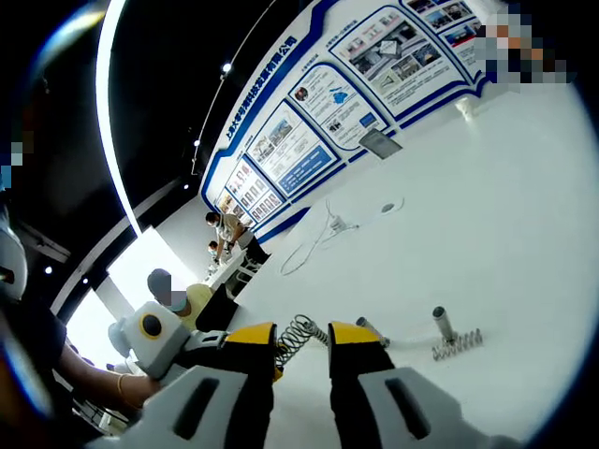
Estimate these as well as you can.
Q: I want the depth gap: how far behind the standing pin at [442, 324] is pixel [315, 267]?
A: 39.9 cm
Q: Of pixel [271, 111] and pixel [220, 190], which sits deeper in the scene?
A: Pixel [220, 190]
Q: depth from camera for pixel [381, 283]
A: 28.6 cm
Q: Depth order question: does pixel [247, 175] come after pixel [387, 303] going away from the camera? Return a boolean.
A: True
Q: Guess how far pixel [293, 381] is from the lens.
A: 22.9 cm
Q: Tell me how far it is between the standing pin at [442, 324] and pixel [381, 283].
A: 16.7 cm
